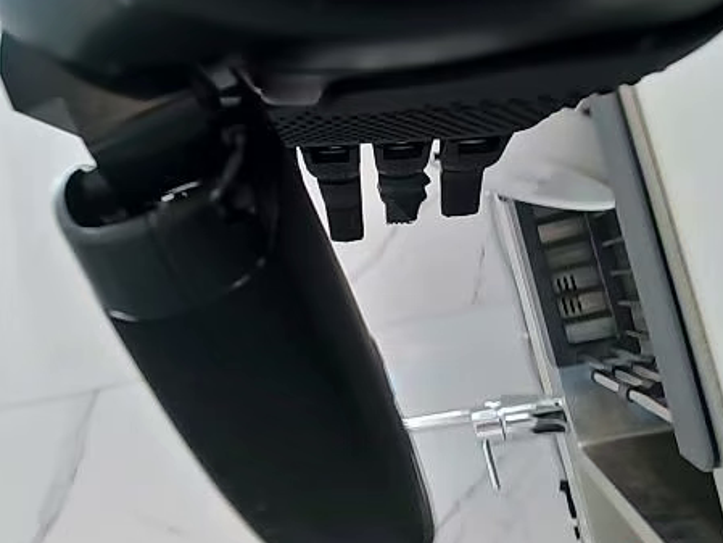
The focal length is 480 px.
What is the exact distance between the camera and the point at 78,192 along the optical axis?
61 mm

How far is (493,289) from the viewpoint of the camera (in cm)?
65.5

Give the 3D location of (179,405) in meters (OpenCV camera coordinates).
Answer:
(-0.026, 0.019, 0.068)

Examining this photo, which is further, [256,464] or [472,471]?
[472,471]

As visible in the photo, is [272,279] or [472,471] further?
[472,471]

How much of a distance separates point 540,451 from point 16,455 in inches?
29.50

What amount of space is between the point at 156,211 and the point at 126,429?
73.7cm

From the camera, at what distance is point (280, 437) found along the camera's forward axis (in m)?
0.073

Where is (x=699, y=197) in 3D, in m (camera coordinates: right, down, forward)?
(0.141, -0.031, 0.214)

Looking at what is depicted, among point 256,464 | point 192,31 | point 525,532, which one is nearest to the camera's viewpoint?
point 192,31

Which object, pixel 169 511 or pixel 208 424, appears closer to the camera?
pixel 208 424

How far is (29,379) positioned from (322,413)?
0.826 metres

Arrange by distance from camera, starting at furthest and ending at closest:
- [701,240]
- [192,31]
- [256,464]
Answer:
[701,240] > [256,464] > [192,31]

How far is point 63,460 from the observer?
0.693 metres

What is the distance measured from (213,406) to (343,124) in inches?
1.85

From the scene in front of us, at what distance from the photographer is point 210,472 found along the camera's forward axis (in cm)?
7.4

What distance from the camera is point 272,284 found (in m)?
0.066

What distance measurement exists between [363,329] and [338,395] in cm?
1.2

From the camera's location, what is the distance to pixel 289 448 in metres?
0.075

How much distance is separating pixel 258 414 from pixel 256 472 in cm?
1.1

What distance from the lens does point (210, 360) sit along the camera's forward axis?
2.61 inches

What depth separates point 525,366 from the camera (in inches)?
25.12

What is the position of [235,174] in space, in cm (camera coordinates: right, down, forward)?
(-1.6, -1.3, 6.2)
